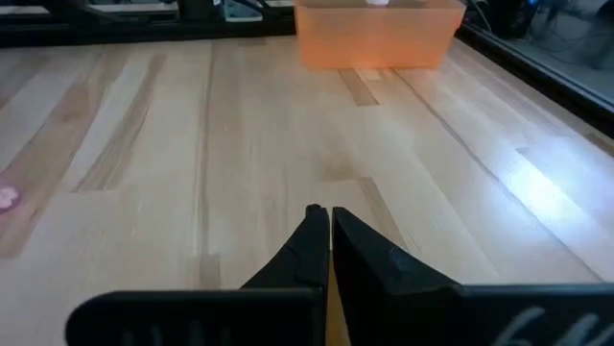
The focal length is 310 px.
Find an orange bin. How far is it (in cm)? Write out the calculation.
Location: (357, 35)
Opposite edges: (297, 34), (453, 34)
Size in pixels = 453 − 297 = 156 px
Real size ≈ 17.2 cm
Depth = focal length × real size / size in pixels = 310 × 17.2 / 156 = 34.2 cm
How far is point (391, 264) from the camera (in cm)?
6.6
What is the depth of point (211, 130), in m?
0.267
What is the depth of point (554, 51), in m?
2.593
